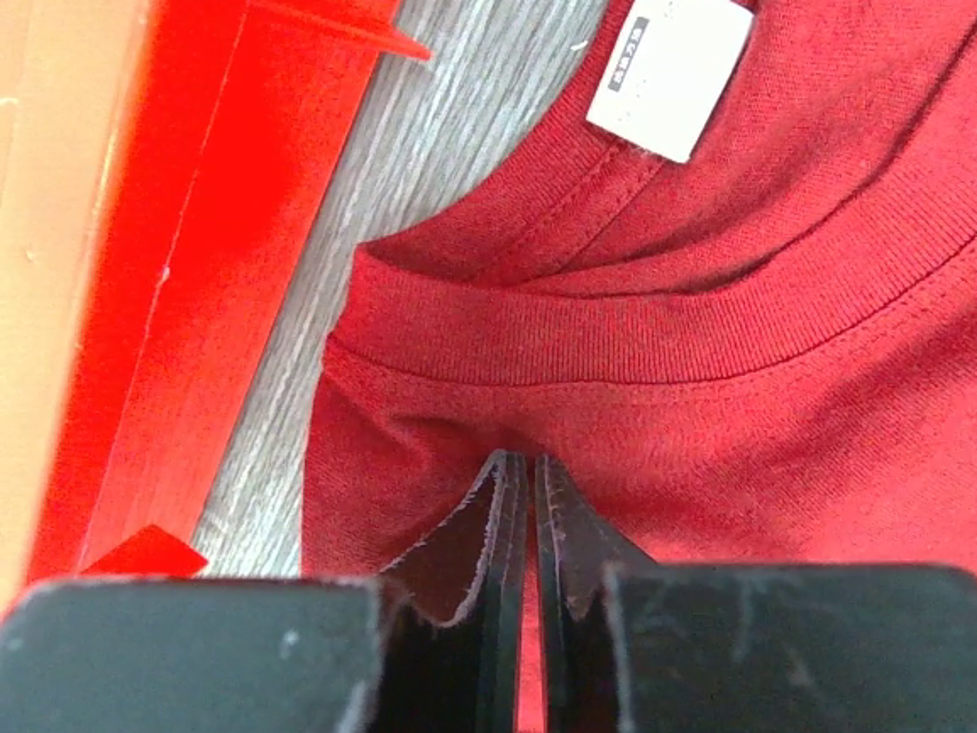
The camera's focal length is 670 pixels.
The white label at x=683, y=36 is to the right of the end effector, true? yep
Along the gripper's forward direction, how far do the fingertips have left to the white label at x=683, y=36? 3.4 centimetres
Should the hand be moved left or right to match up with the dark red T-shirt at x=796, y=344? right
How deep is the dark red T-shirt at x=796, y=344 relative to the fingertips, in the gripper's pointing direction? 0.8 centimetres
